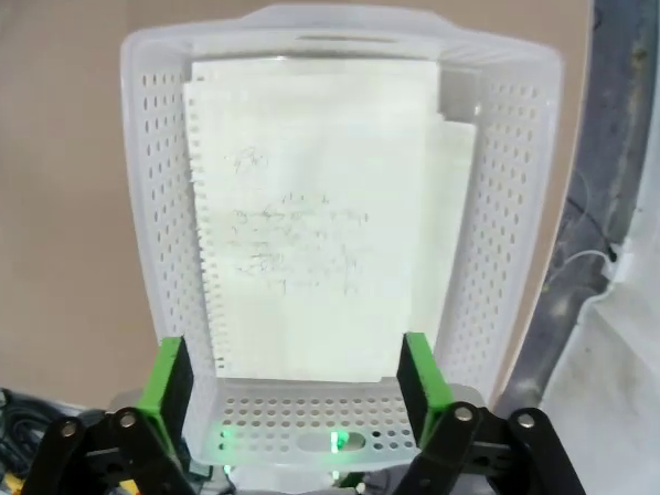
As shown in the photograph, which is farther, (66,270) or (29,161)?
(66,270)

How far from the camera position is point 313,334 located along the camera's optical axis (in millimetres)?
303

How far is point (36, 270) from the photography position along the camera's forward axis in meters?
0.273

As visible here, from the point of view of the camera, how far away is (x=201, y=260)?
0.905ft

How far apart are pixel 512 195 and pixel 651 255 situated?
124.5cm

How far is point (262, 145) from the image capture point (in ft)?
0.793

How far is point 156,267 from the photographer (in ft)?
0.664

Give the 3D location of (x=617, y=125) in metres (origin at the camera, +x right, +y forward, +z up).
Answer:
(0.981, 1.077, 0.421)

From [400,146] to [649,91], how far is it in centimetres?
139.9

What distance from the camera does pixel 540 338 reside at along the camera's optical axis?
4.532 feet

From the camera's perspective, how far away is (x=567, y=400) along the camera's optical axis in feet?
4.174

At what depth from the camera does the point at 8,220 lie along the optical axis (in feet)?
0.835

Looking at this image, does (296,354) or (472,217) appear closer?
(472,217)

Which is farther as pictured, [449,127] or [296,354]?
[296,354]

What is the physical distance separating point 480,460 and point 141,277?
26.5 centimetres

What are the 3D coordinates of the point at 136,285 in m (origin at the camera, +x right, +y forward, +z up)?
(-0.148, 0.283, -0.029)

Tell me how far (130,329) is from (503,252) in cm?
28.6
